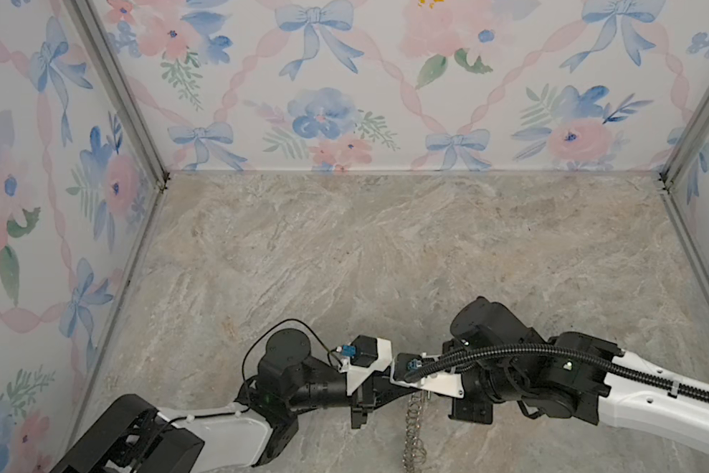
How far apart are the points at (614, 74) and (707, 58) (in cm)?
16.9
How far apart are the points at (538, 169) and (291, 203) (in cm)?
57.9
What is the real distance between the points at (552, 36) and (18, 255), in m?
0.971
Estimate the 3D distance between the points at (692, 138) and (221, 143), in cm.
103.6
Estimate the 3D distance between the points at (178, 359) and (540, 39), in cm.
89.0
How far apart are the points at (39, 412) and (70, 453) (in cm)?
47.6
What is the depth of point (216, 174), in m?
1.233
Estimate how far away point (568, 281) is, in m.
1.056
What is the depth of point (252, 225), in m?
1.139
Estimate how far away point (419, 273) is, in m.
1.069
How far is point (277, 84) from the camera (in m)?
1.085
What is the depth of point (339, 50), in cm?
103.3
